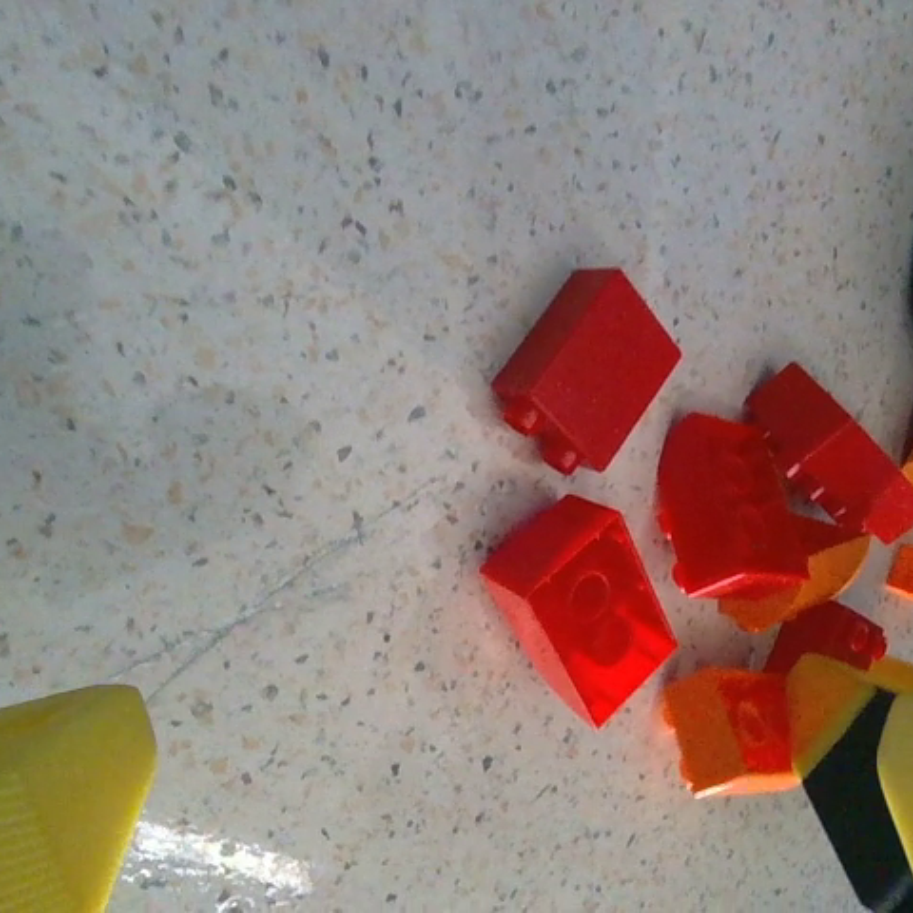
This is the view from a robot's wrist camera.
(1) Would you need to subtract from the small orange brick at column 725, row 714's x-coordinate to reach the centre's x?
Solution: yes
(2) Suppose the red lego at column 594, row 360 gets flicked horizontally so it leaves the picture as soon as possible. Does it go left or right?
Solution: right
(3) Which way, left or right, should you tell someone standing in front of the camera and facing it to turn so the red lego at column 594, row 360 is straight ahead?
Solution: left
